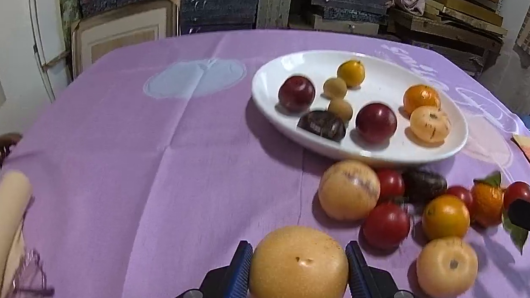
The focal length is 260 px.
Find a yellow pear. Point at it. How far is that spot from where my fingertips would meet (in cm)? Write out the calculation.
Where the fingertips would meet: at (299, 249), depth ≈ 13.1 cm
Yellow pear: at (298, 274), depth ≈ 9.4 cm
Forward = object depth - fingertip depth = 9.4 - 13.1 = -3.7 cm
Right of the fingertips ≈ 0.0 cm
Down from the fingertips ≈ 0.0 cm
Distance = √(forward² + right² + down²) = √((-3.7)² + 0.0² + 0.0²) = 3.7 cm
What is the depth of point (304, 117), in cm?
23.1
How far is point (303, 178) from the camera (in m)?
0.222
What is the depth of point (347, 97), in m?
0.319
